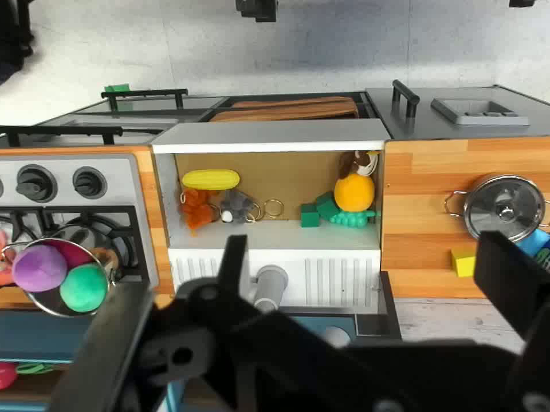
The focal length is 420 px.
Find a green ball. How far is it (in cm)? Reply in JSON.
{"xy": [83, 288], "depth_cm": 53.9}
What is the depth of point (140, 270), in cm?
62.2
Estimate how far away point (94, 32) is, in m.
1.01
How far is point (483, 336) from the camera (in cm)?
55.8
